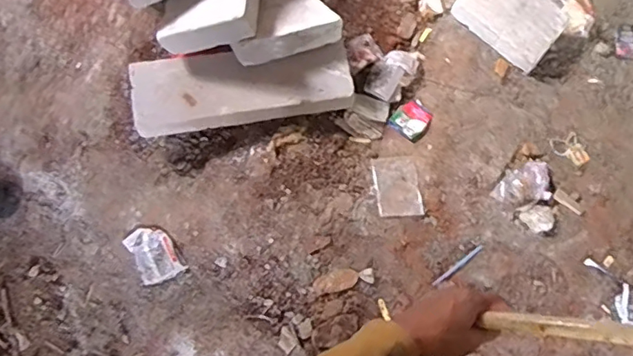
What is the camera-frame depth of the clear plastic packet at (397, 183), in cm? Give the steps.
Opposite edges: (392, 156), (403, 216)
True size across the view ≈ 16.5 cm
Size in pixels = √((403 - 392)² + (216 - 156)²) = 61 px
Focal length ≈ 540 px
Depth = focal length · true size / size in pixels = 540 · 16.5 / 61 = 146.1 cm
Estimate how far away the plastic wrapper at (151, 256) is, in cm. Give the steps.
Opposite edges: (140, 226), (167, 280)
True size across the view ≈ 16.0 cm
Size in pixels = √((167 - 140)² + (280 - 226)²) = 60 px
Depth = focal length · true size / size in pixels = 540 · 16.0 / 60 = 144.0 cm
